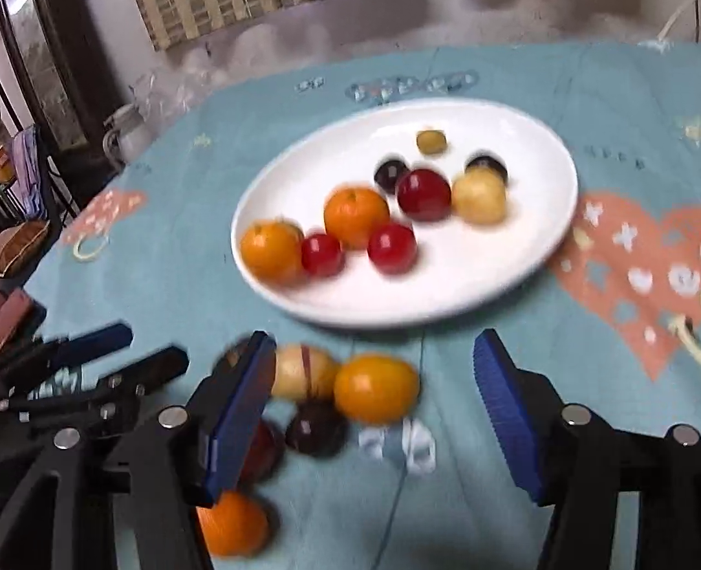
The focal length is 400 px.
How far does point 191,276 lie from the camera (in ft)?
1.063

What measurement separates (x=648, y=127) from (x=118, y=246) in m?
0.560

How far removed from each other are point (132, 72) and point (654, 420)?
1778 millimetres

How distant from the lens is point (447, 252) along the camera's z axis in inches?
10.02

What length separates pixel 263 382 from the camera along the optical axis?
0.109 metres

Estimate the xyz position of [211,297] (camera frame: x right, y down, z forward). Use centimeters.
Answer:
(-11.0, 1.1, 30.1)

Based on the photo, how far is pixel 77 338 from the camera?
204mm

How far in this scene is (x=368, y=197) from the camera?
0.258m

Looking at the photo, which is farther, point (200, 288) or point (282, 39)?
point (282, 39)

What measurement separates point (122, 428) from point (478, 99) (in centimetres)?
42.1

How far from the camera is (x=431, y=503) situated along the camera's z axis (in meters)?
0.161

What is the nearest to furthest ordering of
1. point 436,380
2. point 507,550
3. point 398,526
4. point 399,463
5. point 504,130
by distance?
1. point 507,550
2. point 398,526
3. point 399,463
4. point 436,380
5. point 504,130

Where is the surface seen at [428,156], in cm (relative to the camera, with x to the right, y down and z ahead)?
(6.8, -11.2, 32.9)

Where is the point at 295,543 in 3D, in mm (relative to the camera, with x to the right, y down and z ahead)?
(-28, 128, 164)

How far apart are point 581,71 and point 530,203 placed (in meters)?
0.268

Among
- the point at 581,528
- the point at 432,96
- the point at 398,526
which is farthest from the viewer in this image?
the point at 432,96

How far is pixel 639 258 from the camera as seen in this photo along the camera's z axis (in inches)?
7.73

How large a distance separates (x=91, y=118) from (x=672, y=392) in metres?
1.725

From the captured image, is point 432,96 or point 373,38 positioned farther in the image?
point 373,38

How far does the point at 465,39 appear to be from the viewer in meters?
0.869

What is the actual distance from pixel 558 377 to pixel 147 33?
1598 millimetres

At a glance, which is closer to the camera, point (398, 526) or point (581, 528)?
point (581, 528)

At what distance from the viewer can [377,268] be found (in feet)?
0.813
